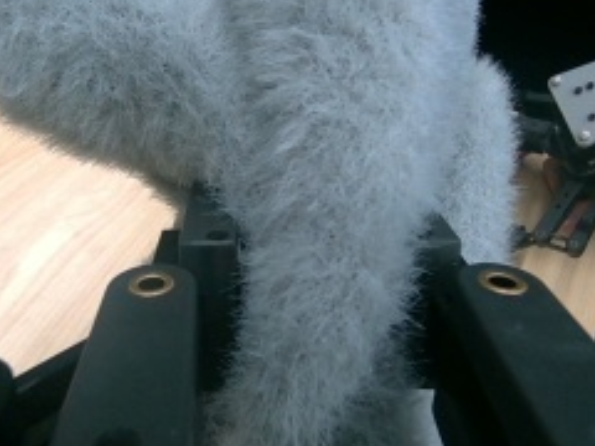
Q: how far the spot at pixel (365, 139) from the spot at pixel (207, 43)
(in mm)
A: That's roughly 32 millimetres.
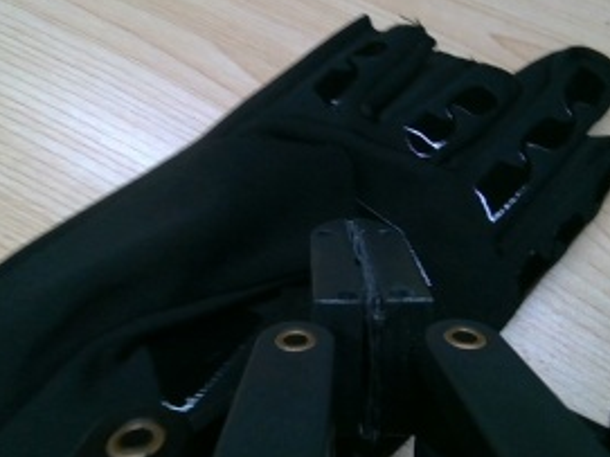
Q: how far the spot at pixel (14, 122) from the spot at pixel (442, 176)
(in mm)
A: That's roughly 133 millimetres.
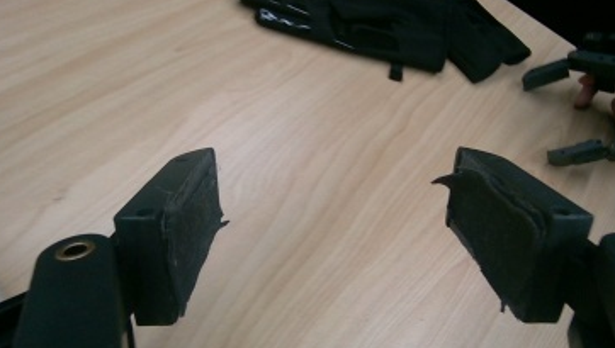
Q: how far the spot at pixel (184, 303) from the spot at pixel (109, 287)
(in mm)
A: That's roughly 23 millimetres.
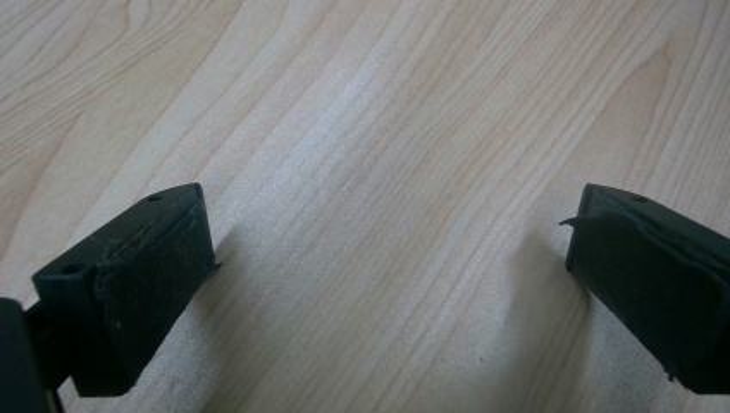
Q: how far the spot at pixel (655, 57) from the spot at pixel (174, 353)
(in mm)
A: That's roughly 170 millimetres.
